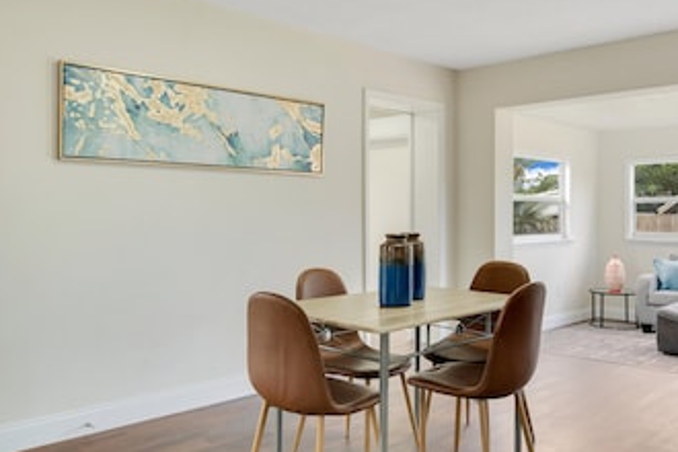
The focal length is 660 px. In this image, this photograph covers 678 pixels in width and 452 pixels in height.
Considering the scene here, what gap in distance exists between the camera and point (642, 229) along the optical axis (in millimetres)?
7579

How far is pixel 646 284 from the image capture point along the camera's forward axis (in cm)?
669

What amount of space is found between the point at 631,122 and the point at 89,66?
230 inches

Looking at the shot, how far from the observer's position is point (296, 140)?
4.29m

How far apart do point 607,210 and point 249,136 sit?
534cm

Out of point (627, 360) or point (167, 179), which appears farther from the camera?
point (627, 360)

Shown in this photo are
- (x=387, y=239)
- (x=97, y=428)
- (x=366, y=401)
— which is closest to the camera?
(x=366, y=401)

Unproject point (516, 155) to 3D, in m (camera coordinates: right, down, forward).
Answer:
(1.82, -0.72, 6.69)

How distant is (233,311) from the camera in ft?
13.1

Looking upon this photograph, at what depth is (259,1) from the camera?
3757mm

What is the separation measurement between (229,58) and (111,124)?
34.4 inches

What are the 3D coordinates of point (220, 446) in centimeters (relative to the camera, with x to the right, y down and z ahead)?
(-58, 108, 320)

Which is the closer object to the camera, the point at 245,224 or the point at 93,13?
the point at 93,13

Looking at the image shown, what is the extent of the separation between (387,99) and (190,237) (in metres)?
2.05

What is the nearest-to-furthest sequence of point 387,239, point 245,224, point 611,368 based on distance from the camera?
point 387,239
point 245,224
point 611,368

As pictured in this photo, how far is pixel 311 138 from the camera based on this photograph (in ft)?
14.4

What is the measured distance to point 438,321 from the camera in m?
2.50

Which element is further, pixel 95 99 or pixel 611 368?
pixel 611 368

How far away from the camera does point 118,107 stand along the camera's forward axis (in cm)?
344

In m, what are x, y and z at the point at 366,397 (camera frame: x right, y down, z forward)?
(0.10, 0.64, 2.45)

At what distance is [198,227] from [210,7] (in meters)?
1.29

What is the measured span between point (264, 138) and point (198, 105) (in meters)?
0.49

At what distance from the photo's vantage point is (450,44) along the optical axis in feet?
15.4
